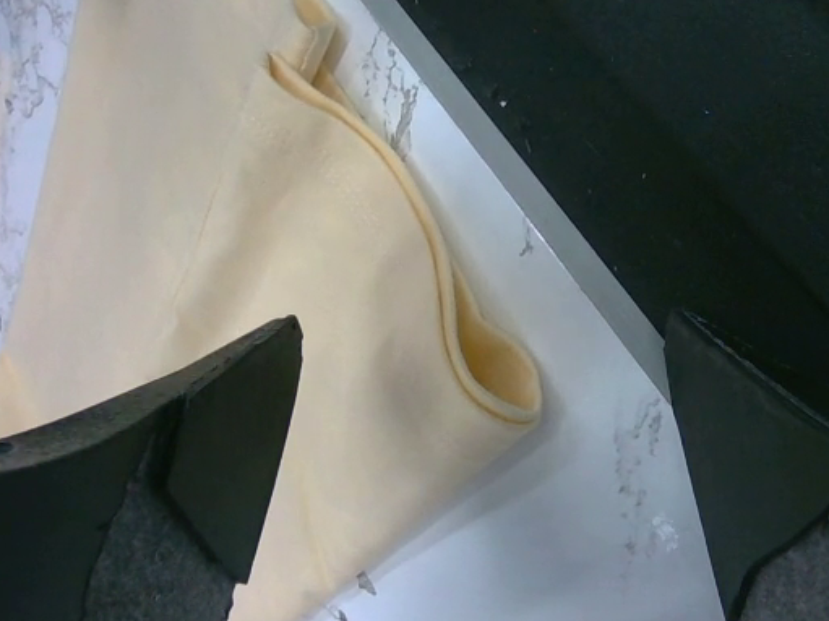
The left/right gap between the gripper fingers and the fabric at pixel column 221, row 200 measures 8.4 cm left.
Looking through the camera, the fabric at pixel column 221, row 200 is about 20.3 cm away.
